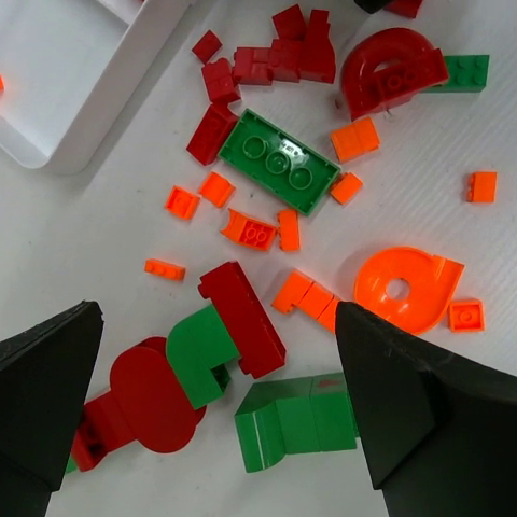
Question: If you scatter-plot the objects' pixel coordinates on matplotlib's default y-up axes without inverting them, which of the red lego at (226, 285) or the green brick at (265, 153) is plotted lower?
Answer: the green brick

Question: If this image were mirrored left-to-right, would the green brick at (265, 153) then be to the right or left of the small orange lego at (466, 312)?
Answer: right

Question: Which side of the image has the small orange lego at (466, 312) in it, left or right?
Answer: right

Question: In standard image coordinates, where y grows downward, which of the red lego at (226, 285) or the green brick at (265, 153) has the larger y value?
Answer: the red lego

